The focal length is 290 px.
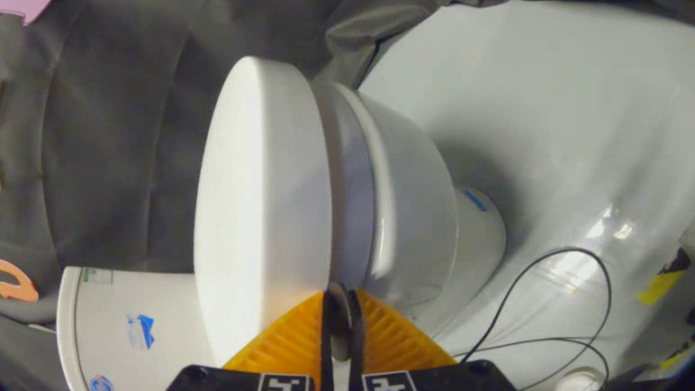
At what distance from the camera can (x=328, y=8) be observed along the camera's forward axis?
29.74 inches

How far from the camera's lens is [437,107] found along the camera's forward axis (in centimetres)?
65.8

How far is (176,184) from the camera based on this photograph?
0.909m

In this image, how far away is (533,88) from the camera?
1.431 ft

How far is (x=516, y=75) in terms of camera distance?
1.537 feet

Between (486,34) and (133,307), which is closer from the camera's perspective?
(133,307)

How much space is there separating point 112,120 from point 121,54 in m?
0.242

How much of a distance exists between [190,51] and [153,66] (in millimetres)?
130

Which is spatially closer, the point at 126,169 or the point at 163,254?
the point at 126,169

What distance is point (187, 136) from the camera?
853 millimetres

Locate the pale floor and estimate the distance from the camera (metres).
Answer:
(565,122), 0.377 metres

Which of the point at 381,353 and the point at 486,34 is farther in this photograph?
the point at 486,34

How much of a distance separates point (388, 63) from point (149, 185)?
37.63 inches

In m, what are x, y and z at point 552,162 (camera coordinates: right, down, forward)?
(0.350, -0.058, 0.400)

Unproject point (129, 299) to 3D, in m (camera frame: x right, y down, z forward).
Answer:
(-0.414, 0.238, 0.401)

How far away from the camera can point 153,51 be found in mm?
624

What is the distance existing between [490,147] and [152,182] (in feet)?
3.342

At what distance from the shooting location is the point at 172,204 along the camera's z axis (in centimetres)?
93.6
